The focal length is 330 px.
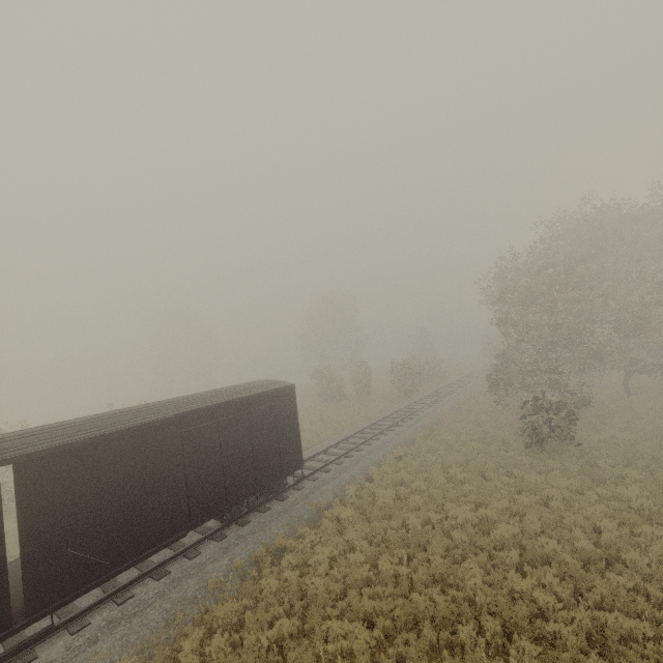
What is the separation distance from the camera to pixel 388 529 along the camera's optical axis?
11.7 metres

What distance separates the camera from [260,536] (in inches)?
467

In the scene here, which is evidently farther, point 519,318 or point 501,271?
point 501,271

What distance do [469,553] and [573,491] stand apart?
6.19 metres

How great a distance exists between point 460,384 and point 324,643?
31536 millimetres

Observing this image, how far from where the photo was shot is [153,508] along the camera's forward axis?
9.49 m

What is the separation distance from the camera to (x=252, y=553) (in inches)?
422

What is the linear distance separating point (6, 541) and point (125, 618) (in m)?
10.3

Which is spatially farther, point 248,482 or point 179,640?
point 248,482

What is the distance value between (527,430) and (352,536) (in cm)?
1266

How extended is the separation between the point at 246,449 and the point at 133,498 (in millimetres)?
3905

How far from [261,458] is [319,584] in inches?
187

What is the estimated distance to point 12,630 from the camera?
692 centimetres

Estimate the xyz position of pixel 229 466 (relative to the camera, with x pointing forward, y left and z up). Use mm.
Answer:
(11602, 3571, -4731)

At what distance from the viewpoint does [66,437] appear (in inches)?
324

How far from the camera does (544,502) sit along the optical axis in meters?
12.9

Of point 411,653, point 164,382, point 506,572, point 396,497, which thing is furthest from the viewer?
point 164,382

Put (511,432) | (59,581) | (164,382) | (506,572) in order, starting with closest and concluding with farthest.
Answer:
(59,581) < (506,572) < (511,432) < (164,382)

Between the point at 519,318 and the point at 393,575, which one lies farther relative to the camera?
the point at 519,318

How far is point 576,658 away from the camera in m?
6.36

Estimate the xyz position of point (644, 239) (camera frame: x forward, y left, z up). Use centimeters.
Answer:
(2156, -2038, 596)
